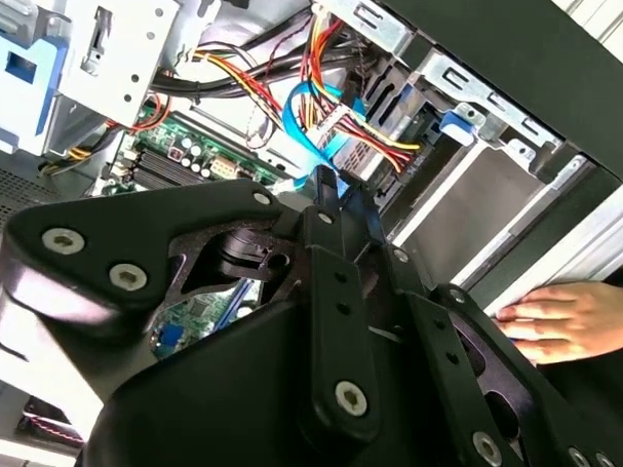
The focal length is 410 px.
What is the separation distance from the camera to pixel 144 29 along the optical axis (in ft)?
0.55

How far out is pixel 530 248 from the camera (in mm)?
219

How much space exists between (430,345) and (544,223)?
0.525 feet

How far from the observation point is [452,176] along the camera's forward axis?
0.709ft

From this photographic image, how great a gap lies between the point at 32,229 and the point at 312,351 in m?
0.05

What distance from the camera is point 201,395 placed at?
6.2cm

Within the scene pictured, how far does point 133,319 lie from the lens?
0.07m

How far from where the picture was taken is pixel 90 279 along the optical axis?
0.07m

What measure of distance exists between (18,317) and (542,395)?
0.11 meters

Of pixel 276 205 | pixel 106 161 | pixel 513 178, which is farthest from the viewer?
pixel 106 161

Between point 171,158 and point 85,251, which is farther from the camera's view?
point 171,158

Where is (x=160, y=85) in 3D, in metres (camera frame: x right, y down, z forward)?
(-0.098, -0.096, 0.260)

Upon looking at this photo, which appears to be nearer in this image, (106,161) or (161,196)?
(161,196)

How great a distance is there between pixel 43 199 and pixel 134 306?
1.038ft

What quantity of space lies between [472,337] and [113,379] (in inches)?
3.47

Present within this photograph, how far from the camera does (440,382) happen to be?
0.255ft

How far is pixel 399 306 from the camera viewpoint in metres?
0.10

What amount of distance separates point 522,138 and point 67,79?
21.5 centimetres

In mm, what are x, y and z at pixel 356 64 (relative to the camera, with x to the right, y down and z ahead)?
(30, -111, 265)

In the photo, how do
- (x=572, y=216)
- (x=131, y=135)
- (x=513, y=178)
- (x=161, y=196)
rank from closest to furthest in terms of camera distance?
(x=161, y=196), (x=572, y=216), (x=513, y=178), (x=131, y=135)

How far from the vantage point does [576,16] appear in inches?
12.54

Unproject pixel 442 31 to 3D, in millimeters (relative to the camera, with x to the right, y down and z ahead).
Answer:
(53, -81, 160)

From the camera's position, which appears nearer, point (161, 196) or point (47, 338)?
point (47, 338)
